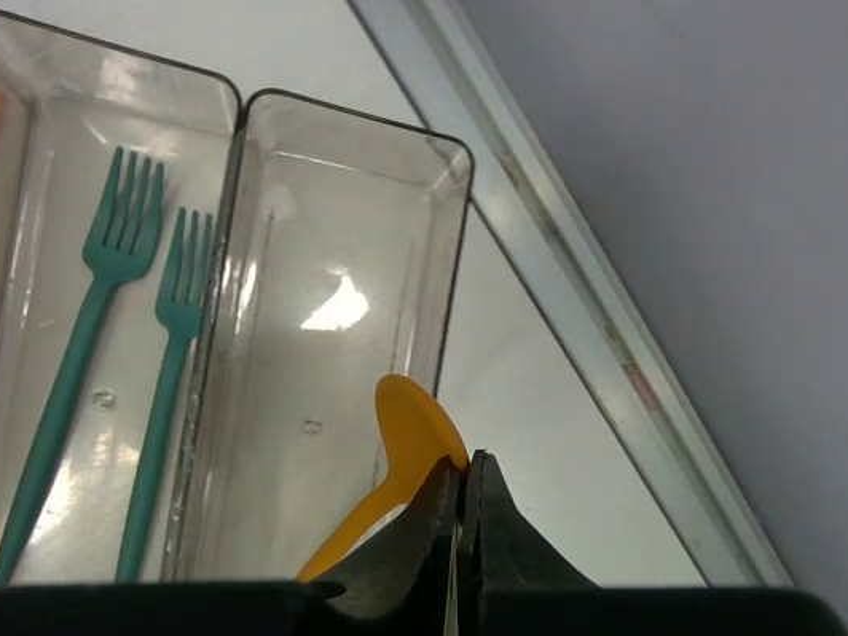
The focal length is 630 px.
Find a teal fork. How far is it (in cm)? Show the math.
Pixel: (121, 246)
Opposite edges: (20, 558), (148, 159)
Size in the image = √((148 − 20)² + (558 − 159)²) = 419 px
Actual size ≈ 16.0 cm
Depth = focal length × actual size ÷ size in the image = 630 × 16.0 ÷ 419 = 24.1 cm
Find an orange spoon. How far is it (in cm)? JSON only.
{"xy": [418, 431], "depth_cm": 17.0}
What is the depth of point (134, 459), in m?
0.248
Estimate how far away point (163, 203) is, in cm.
24.7
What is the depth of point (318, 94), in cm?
26.6
